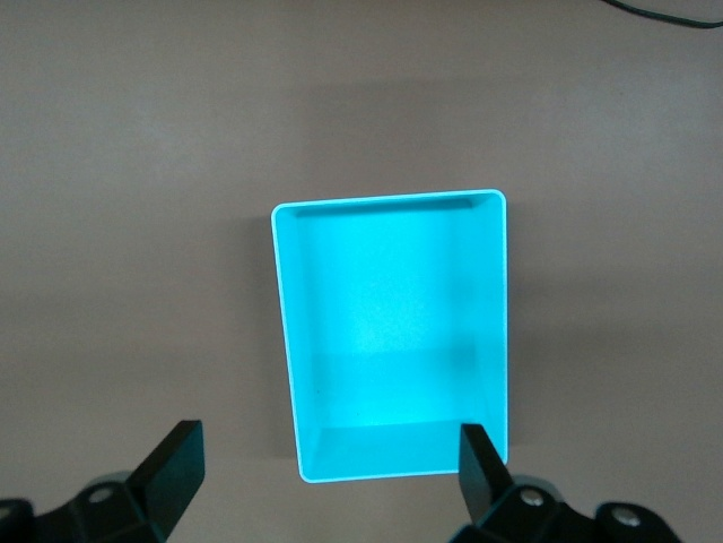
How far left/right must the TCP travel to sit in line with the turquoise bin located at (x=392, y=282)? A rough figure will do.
Best guess: 2 inches right.

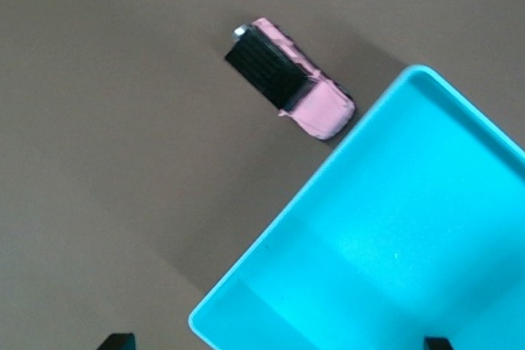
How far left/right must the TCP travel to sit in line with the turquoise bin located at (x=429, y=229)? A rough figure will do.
Best guess: 5 inches right.

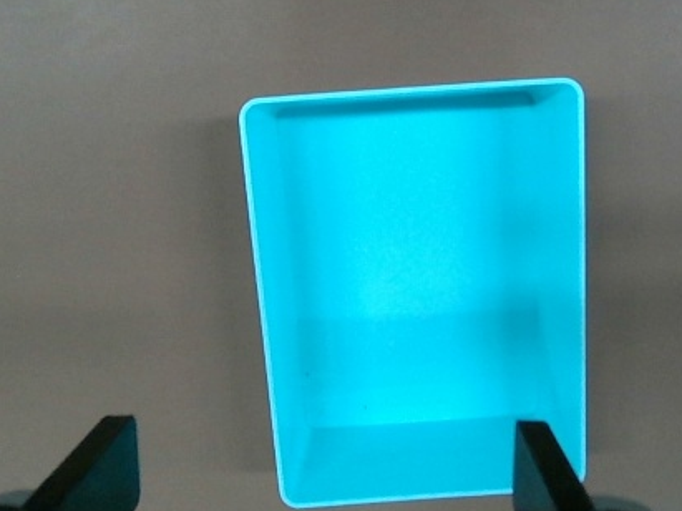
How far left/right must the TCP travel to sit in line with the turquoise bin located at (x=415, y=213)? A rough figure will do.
Best guess: 2 inches right.

